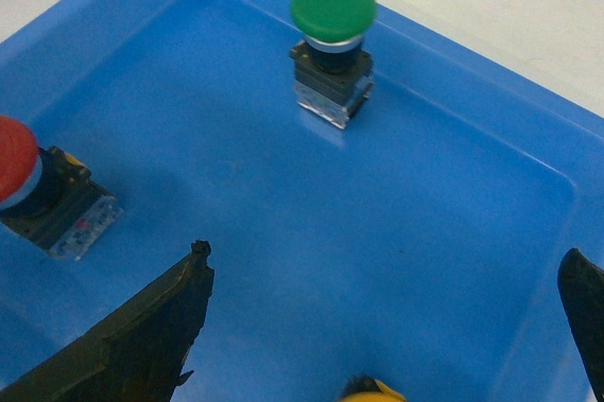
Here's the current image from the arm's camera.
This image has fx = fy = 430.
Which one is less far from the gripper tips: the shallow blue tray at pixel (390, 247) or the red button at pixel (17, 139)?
shallow blue tray
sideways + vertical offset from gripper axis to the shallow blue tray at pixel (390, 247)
1.0 cm right, then 7.0 cm down
